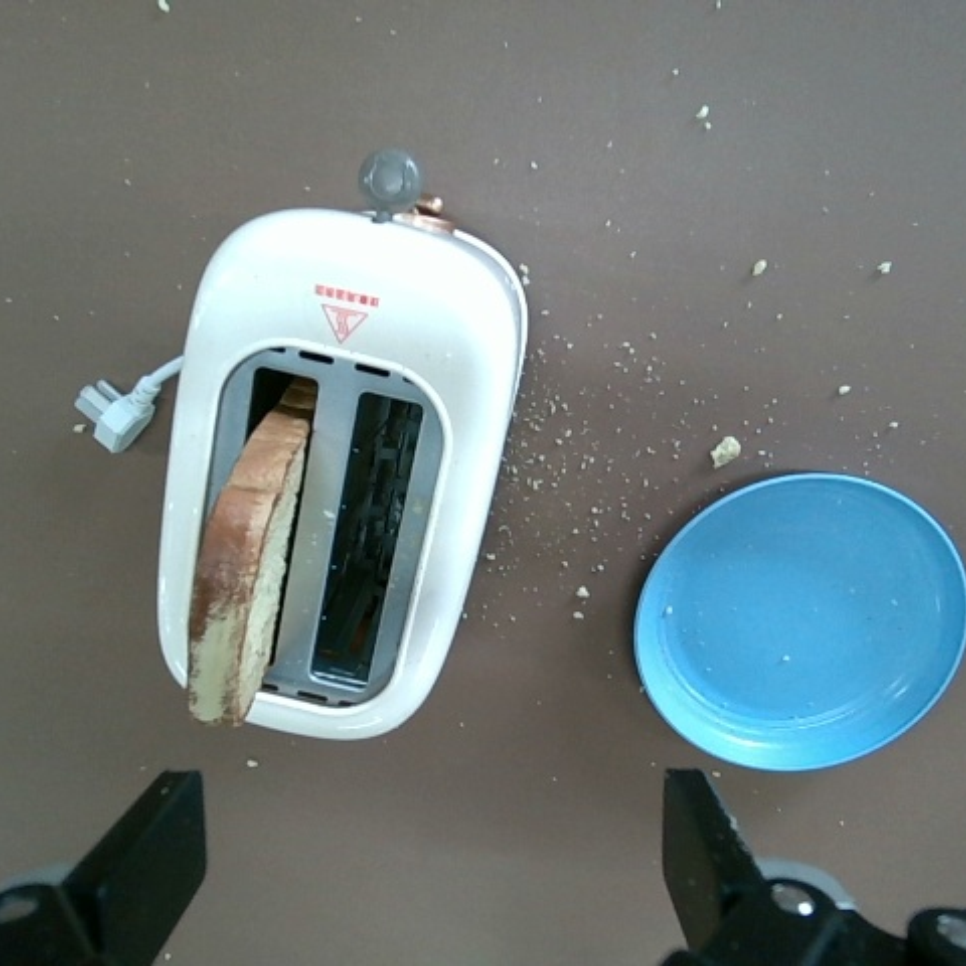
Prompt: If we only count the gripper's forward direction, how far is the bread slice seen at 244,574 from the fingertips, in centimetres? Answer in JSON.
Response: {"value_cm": 8.4}

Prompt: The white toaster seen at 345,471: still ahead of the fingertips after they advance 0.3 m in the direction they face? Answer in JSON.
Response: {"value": false}

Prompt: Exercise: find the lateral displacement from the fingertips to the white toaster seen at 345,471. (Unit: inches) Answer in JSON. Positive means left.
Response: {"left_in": 1.8}

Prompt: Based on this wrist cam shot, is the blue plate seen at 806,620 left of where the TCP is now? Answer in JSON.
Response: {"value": false}

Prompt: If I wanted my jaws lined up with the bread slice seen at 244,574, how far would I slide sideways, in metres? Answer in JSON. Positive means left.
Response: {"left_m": 0.066}

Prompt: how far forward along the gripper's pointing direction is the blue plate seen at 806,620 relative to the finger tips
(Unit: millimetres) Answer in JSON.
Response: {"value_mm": 315}

